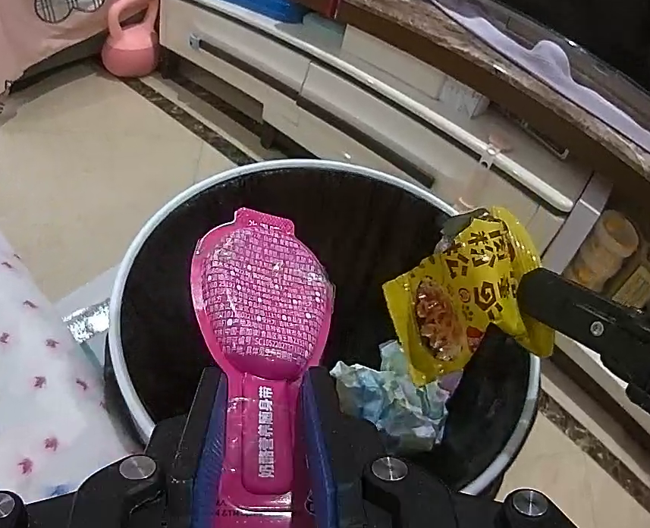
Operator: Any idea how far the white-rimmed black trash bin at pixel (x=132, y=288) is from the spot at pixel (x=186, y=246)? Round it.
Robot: About 5 centimeters.
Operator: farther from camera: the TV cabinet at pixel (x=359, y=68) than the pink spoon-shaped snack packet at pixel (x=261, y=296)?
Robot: Yep.
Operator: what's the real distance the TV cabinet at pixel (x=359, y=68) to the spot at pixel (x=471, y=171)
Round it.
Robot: About 30 centimeters.
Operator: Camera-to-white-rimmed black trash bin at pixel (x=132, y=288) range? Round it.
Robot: About 20 centimeters.
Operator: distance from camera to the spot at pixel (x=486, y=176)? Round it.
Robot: About 78 centimeters.
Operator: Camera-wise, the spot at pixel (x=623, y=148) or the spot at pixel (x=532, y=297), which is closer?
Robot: The spot at pixel (x=532, y=297).
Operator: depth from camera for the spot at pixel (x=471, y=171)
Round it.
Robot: About 80 centimeters.
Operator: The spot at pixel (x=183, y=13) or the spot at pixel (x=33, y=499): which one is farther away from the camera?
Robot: The spot at pixel (x=183, y=13).
